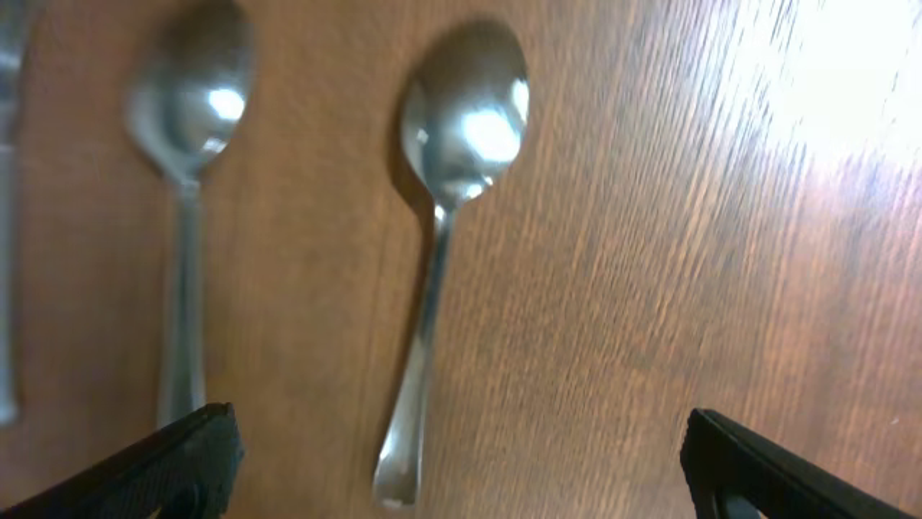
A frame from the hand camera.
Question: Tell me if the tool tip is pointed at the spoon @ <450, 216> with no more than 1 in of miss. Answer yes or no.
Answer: Yes

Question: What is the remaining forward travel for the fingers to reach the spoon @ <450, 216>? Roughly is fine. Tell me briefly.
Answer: The approach-axis offset between the TCP and the spoon @ <450, 216> is 9 cm.

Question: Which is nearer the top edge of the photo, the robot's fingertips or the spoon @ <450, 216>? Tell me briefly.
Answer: The spoon @ <450, 216> is nearer the top of the photo than the robot's fingertips.

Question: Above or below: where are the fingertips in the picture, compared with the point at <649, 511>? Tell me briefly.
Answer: The fingertips appear above the point at <649, 511> in the picture.

